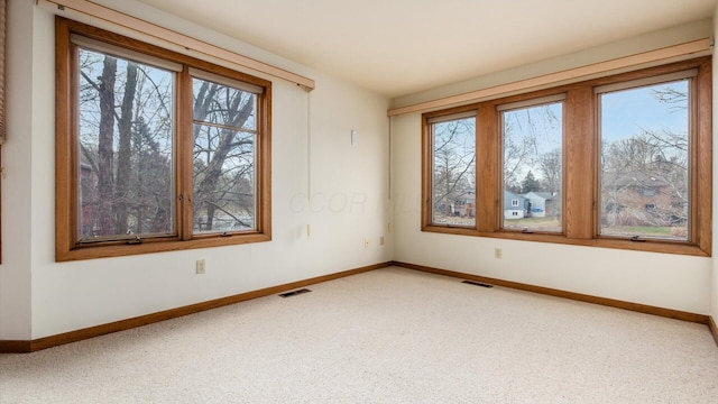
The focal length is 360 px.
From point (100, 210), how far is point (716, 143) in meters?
4.69

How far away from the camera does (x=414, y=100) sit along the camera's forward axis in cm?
497

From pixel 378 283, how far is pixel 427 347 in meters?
1.79

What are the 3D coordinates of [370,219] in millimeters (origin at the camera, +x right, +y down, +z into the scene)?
(162, 239, 4902)

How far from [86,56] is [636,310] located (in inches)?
196

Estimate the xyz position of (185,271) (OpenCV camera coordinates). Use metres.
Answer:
(-1.49, 0.59, 3.06)

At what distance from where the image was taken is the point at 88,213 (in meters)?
2.64

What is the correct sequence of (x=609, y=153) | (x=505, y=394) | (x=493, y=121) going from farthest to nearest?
(x=493, y=121) > (x=609, y=153) > (x=505, y=394)

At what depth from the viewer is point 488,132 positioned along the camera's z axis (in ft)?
14.1

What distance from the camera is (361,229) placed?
188 inches

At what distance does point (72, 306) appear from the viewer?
2.47 metres

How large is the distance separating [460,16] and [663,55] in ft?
5.81

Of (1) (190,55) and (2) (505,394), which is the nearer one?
(2) (505,394)

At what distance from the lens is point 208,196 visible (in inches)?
131

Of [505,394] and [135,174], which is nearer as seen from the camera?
[505,394]

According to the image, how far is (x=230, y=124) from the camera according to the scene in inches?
137

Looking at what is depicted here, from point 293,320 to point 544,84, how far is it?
11.2 ft

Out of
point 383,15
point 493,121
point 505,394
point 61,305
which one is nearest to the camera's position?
point 505,394

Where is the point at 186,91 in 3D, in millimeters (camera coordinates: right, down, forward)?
(-1501, -963, 3105)

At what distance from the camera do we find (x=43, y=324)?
7.73 ft

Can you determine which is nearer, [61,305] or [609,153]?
[61,305]

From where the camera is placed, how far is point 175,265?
2.99 m

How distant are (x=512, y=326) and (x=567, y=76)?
247 cm
